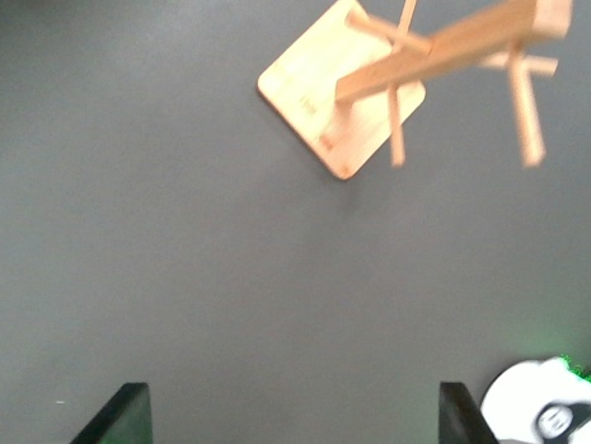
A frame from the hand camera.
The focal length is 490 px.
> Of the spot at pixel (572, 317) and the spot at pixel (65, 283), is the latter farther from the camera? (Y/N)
N.
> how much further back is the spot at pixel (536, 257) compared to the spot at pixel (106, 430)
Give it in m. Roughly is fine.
0.59
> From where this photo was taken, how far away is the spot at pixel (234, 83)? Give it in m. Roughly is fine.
0.57
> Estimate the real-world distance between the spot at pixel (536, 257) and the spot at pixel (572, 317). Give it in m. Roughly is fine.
0.13
